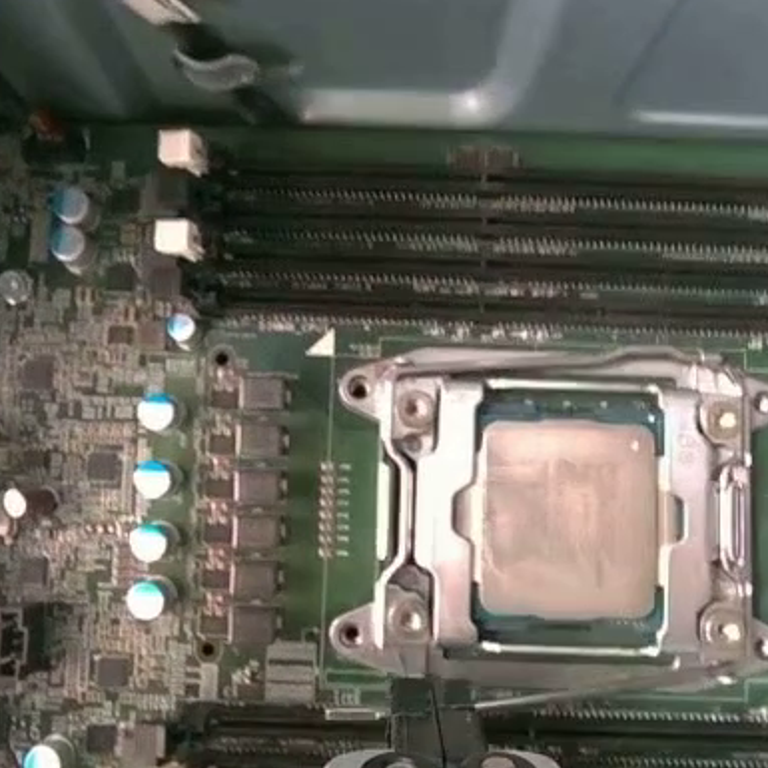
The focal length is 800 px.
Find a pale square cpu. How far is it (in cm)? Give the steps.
Location: (569, 513)
Edges: (562, 419), (562, 619)
Size in pixels = 619 - 419 = 200 px
Actual size ≈ 4.4 cm
Distance from the camera = focal length * actual size / size in pixels = 800 * 4.4 / 200 = 17.6 cm
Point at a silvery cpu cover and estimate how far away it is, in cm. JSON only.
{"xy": [429, 501], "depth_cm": 17.6}
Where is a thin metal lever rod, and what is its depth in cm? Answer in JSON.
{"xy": [581, 691], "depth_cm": 17.6}
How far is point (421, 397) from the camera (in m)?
0.18
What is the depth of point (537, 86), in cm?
17.3
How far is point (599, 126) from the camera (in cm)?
18.7
